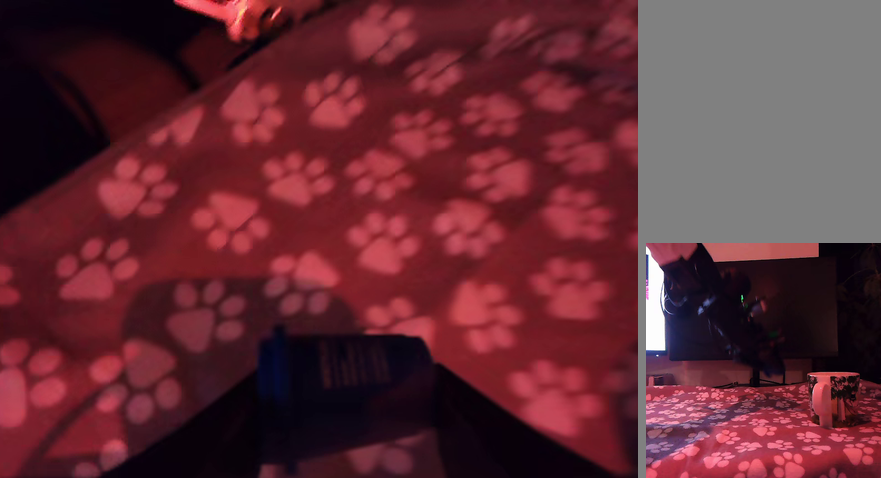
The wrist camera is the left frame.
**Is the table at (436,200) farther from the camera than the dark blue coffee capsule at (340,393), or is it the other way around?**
It would be the table.

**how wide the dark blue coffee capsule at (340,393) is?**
The dark blue coffee capsule at (340,393): about 2.6 centimeters.

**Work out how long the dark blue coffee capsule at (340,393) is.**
Estimated 4.0 centimeters.

